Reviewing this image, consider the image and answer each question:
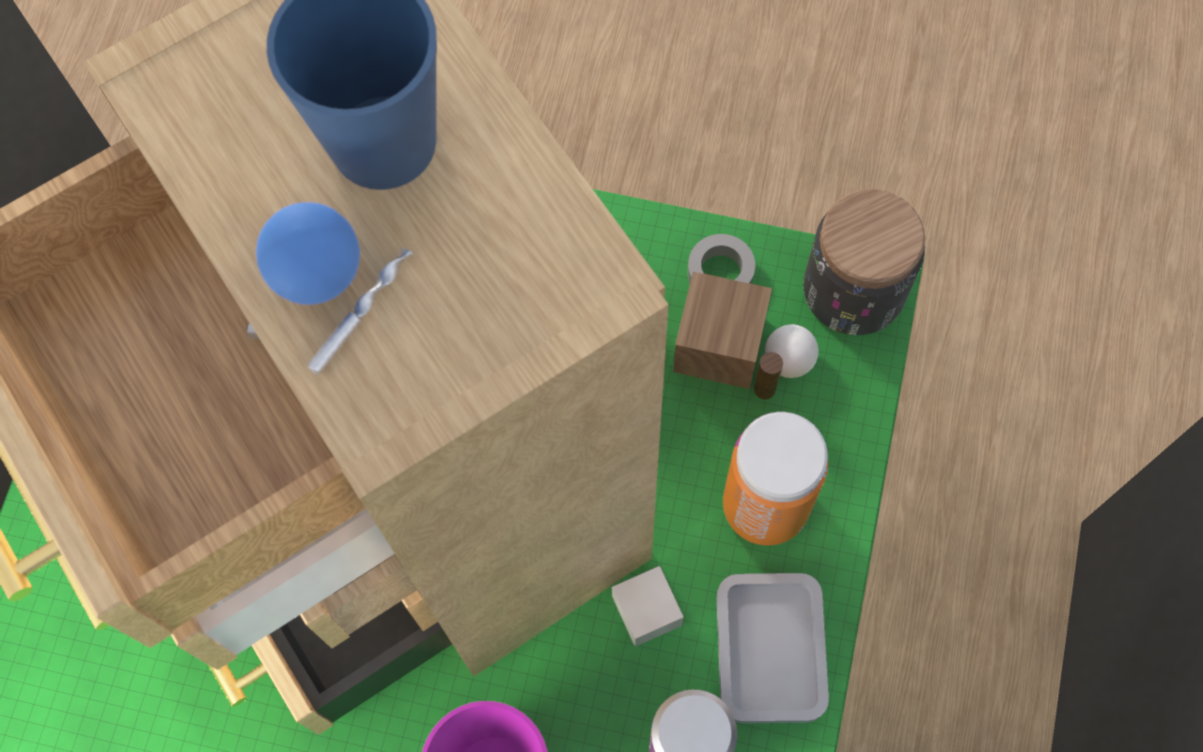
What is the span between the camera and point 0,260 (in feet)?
2.38

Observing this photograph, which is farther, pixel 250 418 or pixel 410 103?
pixel 250 418

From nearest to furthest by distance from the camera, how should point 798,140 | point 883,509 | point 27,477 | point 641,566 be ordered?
point 27,477 → point 641,566 → point 883,509 → point 798,140

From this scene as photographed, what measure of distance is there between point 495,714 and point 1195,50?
1417 millimetres

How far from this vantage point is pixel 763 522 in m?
1.05

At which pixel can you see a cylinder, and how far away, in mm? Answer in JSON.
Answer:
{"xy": [768, 375], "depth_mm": 1100}

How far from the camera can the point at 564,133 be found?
193.5cm

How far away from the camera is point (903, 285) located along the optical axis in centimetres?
108.9

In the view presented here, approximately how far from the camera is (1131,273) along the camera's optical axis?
1.86m

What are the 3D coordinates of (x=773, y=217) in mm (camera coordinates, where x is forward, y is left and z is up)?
(1890, -215, 197)

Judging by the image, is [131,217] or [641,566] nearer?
[131,217]

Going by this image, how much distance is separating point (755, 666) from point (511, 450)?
451mm

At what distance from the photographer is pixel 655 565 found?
1.11m

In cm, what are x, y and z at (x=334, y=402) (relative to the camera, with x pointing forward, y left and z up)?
(63.8, 11.2, -1.1)

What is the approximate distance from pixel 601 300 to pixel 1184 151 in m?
1.48

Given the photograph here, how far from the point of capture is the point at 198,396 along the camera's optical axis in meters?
0.74

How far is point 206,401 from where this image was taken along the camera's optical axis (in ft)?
2.42

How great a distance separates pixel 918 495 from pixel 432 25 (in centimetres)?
127.5

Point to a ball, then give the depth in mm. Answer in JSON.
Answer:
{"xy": [307, 253], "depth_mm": 617}
